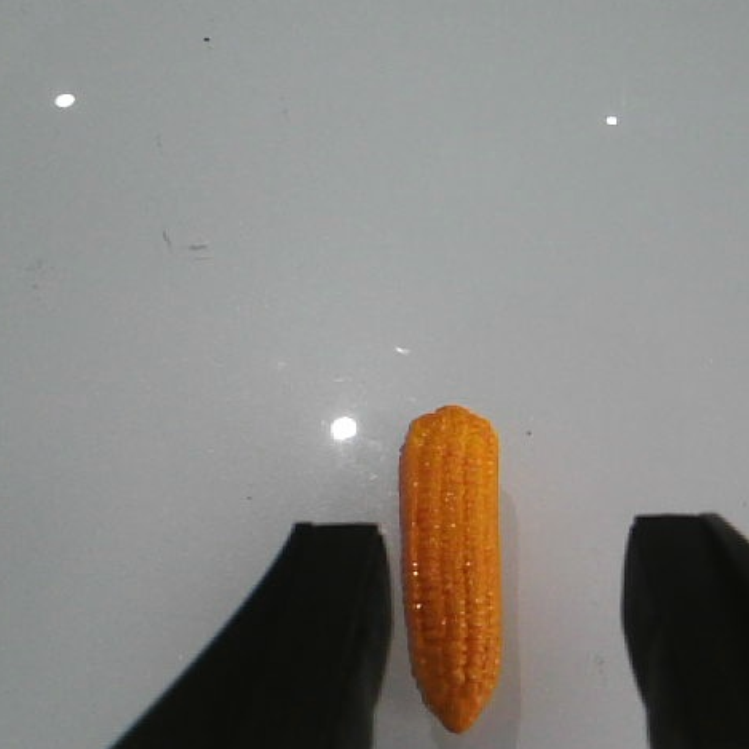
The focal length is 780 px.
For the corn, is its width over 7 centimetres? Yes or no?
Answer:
No
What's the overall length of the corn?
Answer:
That's around 13.6 centimetres.
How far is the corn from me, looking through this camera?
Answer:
34.9 centimetres, roughly.
